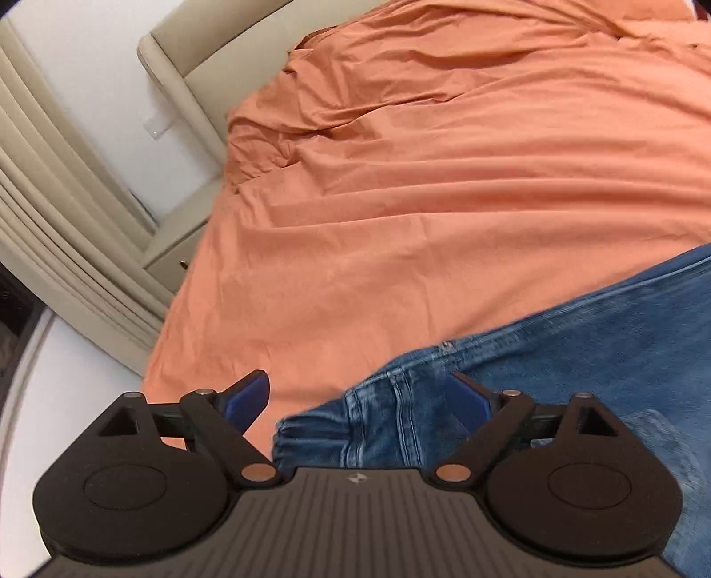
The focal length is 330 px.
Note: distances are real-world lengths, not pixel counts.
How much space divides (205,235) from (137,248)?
716 millimetres

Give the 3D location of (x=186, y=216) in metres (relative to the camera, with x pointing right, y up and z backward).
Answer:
(-0.603, 0.291, -1.050)

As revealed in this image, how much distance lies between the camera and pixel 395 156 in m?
0.408

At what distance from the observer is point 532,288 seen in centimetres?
22.4

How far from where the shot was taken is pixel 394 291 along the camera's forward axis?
0.902 ft

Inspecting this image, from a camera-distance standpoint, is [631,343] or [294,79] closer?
[631,343]

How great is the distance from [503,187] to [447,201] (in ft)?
0.189

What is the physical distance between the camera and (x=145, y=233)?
1137mm

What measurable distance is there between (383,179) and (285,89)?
19.08 inches

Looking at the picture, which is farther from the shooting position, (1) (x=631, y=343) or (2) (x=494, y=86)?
(2) (x=494, y=86)

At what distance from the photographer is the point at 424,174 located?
34.8cm

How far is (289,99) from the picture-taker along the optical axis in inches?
25.27

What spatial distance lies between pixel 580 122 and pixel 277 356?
449mm

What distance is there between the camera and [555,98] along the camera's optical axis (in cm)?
35.6

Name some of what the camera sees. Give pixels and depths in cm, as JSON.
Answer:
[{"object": "bedside table", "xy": [178, 254], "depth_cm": 99.6}, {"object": "orange bedsheet", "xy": [445, 200], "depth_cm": 30.5}, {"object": "beige headboard", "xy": [178, 76], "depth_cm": 77.6}]

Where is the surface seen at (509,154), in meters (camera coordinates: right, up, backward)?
(0.174, 0.161, -0.317)

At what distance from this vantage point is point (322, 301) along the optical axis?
0.996ft

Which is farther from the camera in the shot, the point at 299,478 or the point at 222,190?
the point at 222,190
